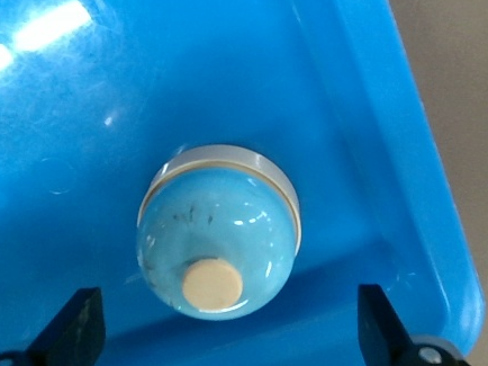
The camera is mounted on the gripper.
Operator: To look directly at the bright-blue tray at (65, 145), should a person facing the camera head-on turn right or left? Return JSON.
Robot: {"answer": "right"}
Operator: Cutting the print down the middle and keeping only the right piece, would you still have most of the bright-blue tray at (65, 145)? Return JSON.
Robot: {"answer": "no"}
